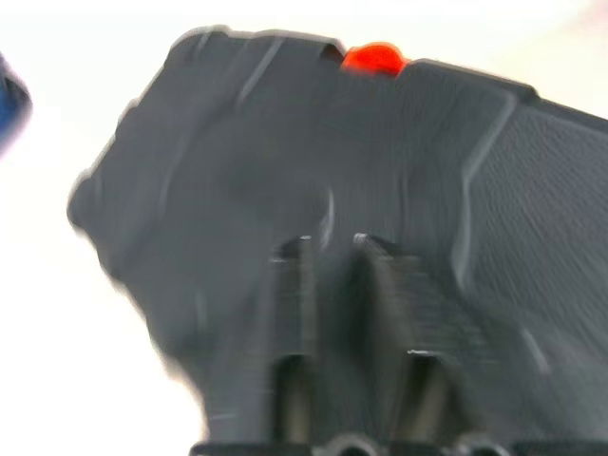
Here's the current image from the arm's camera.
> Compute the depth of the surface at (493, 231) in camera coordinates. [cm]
about 9.1 cm
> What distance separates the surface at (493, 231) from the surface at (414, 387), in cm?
about 4.8 cm
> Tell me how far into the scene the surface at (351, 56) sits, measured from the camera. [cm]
about 14.2 cm
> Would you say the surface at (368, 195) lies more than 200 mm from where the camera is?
no
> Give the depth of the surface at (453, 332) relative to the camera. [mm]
about 64 mm
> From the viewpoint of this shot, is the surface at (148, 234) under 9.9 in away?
yes
